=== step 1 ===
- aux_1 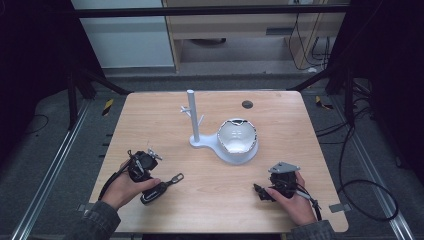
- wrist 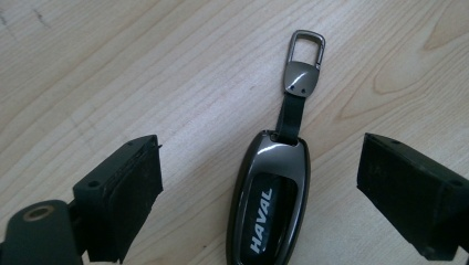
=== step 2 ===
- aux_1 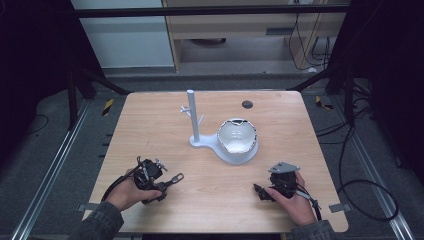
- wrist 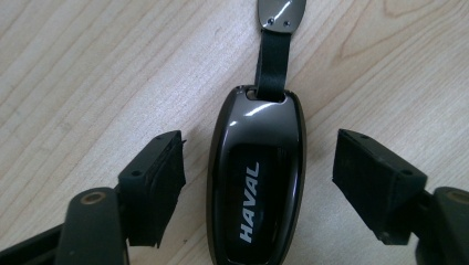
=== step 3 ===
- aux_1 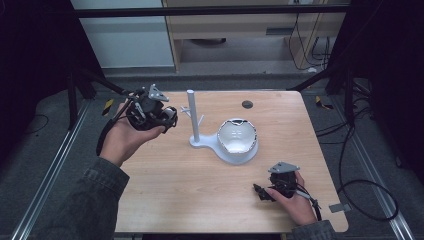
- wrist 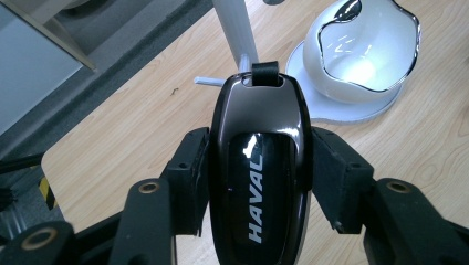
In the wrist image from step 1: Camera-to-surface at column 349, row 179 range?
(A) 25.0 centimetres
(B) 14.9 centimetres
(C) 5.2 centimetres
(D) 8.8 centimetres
B
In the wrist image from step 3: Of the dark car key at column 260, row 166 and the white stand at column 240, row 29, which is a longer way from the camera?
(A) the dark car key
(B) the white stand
B
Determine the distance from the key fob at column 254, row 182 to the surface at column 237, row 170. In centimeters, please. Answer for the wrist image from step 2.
1.0 centimetres
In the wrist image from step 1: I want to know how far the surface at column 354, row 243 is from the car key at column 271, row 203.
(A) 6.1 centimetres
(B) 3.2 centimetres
A
